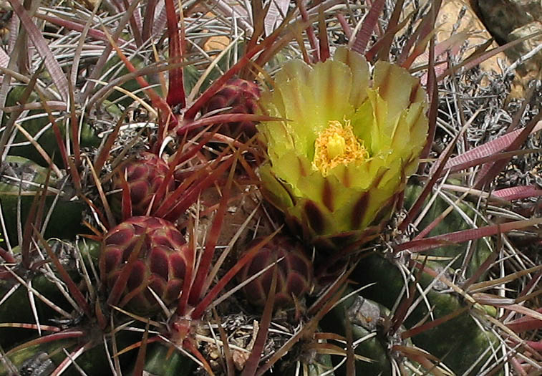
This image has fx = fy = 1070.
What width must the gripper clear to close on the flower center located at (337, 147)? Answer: 1.6 cm
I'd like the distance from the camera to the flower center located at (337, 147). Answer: 33.7 cm
